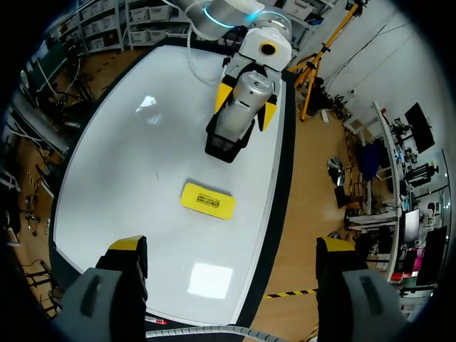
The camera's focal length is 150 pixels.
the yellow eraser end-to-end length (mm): 106
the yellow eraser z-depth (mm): 295
